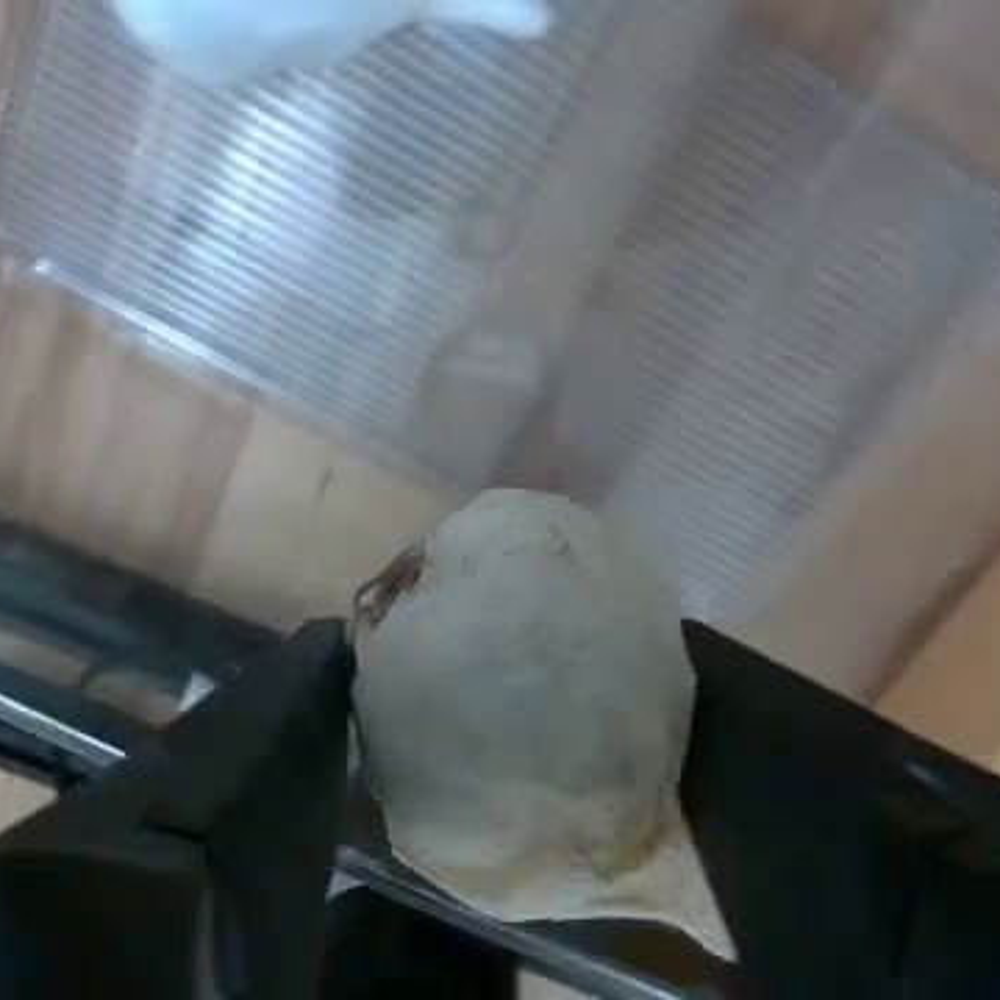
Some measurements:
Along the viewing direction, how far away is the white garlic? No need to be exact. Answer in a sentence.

The white garlic has a depth from the camera of 9 centimetres.

